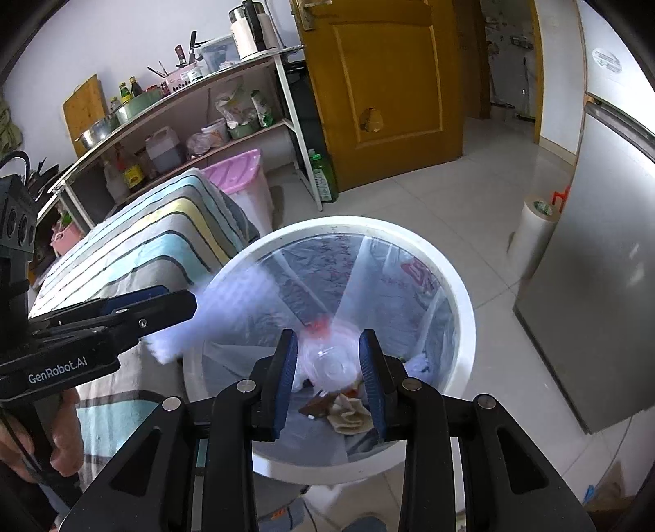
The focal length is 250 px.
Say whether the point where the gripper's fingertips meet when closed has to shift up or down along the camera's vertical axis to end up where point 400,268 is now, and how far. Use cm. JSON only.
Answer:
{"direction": "up", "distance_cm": 4.4}

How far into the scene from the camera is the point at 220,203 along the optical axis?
0.472m

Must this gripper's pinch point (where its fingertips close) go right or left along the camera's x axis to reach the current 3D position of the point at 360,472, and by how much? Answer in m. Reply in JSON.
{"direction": "right", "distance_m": 0.019}

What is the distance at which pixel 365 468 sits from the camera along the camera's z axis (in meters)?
0.111

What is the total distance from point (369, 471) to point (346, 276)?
0.719 ft

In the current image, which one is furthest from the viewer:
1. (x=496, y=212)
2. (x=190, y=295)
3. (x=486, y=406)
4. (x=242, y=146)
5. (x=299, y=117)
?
(x=242, y=146)

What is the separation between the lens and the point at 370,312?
1.007ft

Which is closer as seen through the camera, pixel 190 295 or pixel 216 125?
pixel 190 295

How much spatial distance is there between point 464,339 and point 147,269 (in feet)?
0.975

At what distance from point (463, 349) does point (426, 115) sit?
1.291m

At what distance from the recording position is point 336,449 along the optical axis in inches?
6.29

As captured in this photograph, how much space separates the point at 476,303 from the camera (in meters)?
0.656

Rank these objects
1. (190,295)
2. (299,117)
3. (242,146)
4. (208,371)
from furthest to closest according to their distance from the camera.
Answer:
(242,146) > (299,117) > (208,371) > (190,295)

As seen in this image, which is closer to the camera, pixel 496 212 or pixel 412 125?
pixel 496 212

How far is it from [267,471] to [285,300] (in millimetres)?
210

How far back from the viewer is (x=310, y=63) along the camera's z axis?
28.79 inches

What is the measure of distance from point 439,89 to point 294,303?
1.298 meters

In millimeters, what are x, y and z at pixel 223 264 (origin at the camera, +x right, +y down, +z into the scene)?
(-164, -18, 383)

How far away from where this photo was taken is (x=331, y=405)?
0.258m

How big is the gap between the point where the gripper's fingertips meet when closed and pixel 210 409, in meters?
0.072

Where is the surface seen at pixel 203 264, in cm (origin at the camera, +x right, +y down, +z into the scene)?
(-16.1, -1.4, 30.5)

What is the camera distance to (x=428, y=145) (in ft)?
3.744

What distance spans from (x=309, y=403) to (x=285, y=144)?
51.43 inches

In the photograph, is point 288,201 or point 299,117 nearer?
point 299,117

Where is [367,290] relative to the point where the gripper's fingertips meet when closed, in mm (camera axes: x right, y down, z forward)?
(47, -19, 163)

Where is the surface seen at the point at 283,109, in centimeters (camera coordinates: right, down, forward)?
(-20.4, -80.7, 102.5)

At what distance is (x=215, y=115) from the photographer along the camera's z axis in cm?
101.6
